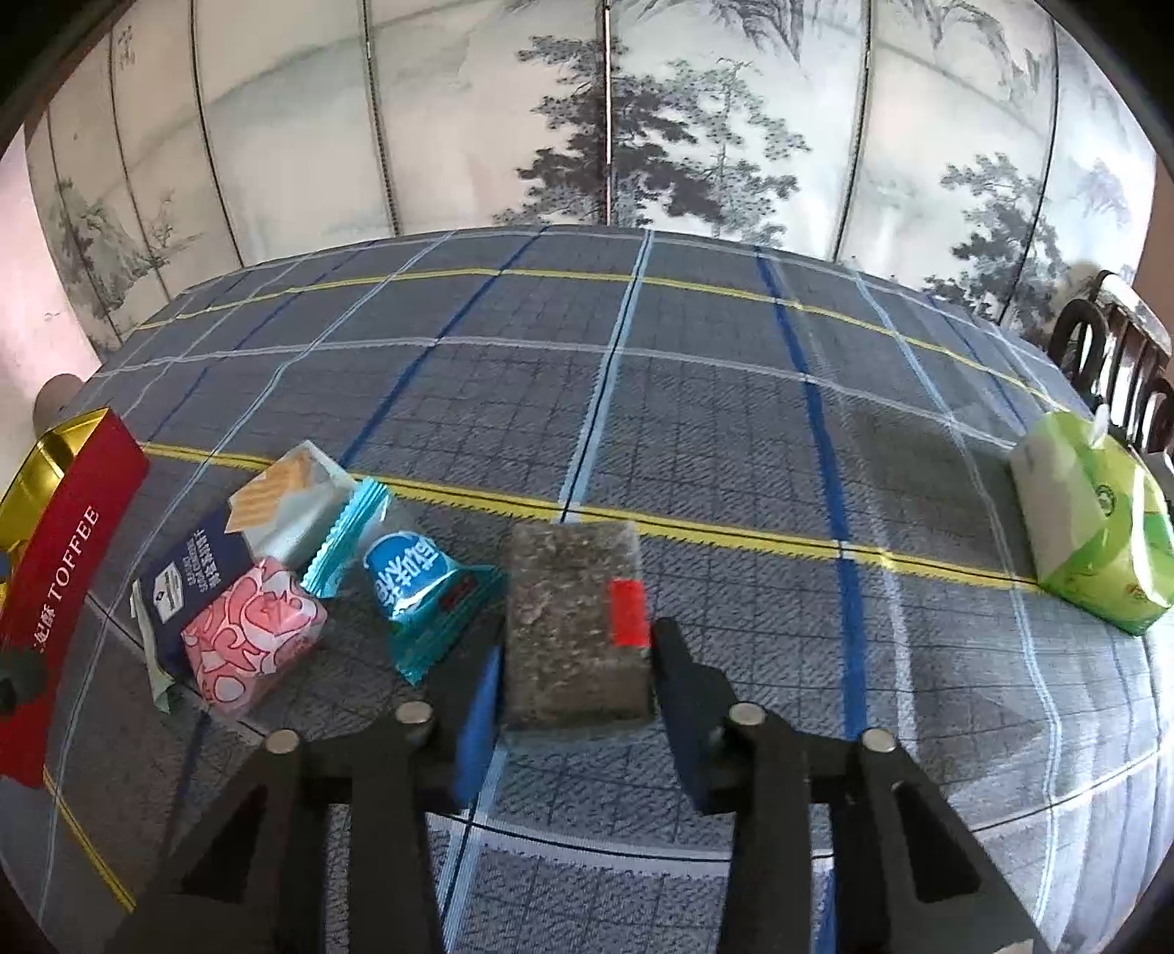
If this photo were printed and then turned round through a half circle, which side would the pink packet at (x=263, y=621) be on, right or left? Right
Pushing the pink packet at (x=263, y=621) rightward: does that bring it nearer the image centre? Yes
